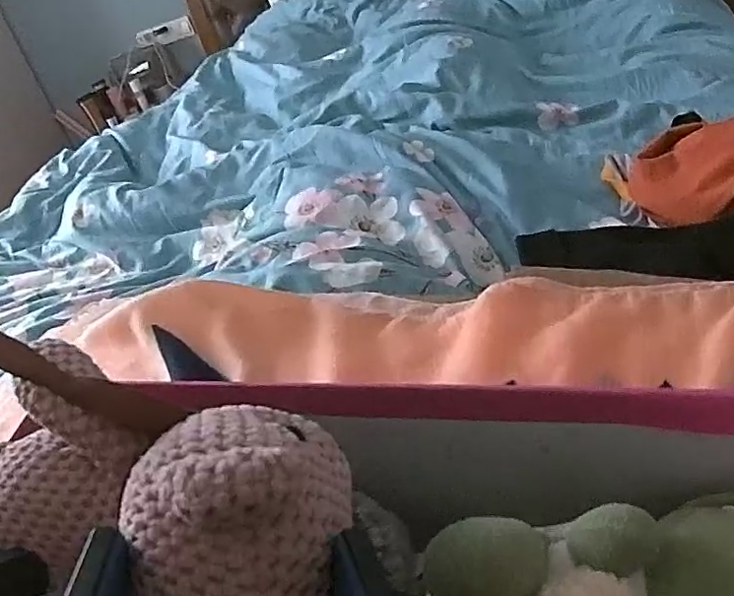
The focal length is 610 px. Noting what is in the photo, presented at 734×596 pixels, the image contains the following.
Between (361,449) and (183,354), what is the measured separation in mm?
243

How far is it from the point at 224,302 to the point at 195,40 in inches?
78.10

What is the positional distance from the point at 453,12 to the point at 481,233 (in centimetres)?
85.4

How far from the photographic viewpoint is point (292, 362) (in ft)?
1.23

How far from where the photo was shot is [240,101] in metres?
1.33

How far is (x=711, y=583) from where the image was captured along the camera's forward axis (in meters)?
0.12

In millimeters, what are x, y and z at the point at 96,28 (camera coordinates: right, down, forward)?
(-1028, -1156, 2143)

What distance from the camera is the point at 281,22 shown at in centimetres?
157.2

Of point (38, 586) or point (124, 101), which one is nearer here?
point (38, 586)

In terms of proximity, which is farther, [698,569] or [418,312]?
[418,312]

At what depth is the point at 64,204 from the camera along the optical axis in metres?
1.03

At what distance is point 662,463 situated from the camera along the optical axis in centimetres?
15.4

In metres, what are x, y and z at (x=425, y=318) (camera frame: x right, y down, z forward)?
(0.037, 0.013, 0.389)

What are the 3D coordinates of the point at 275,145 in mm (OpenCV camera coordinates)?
(-129, -231, 885)

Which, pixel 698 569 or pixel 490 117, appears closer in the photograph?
pixel 698 569

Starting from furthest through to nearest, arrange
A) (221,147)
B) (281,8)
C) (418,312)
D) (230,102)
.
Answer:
(281,8)
(230,102)
(221,147)
(418,312)

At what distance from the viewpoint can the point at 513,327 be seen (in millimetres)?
332

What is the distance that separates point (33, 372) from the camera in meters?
0.14

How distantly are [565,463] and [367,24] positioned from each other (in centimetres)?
147.0

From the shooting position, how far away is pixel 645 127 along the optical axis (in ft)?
2.50

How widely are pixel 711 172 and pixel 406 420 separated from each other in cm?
55.3

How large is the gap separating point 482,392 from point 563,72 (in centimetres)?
97.8

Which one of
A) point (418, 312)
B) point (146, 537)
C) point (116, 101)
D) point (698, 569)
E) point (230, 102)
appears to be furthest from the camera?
point (116, 101)
